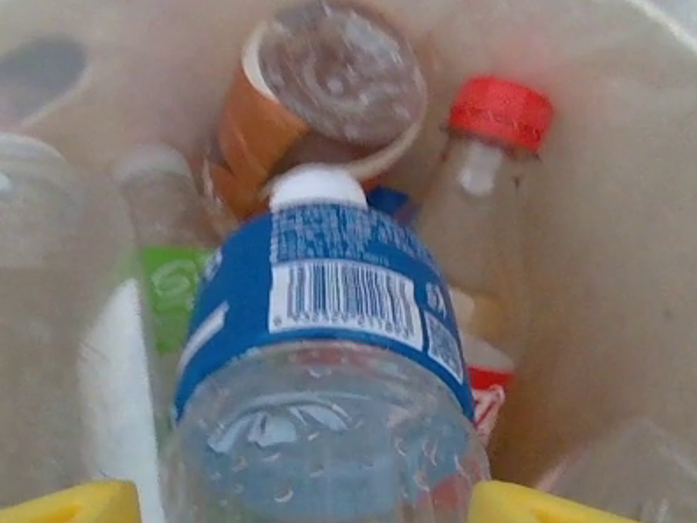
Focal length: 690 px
Prompt: If the robot visits the blue-labelled bottle seen at (x=324, y=456) first and then the red-capped bottle seen at (x=500, y=118), which way does it travel between them, right or left?
Response: Right

Prompt: Someone behind the camera has a finger on the blue-labelled bottle seen at (x=324, y=456). Should I tell them to slide it right or left to reach the red-capped bottle seen at (x=500, y=118)?
Response: Right

Prompt: Suppose the lens is sharp at the distance of the blue-labelled bottle seen at (x=324, y=456). Is the red-capped bottle seen at (x=500, y=118) blurry from being in front of the focus or behind the focus?
Response: Behind the focus

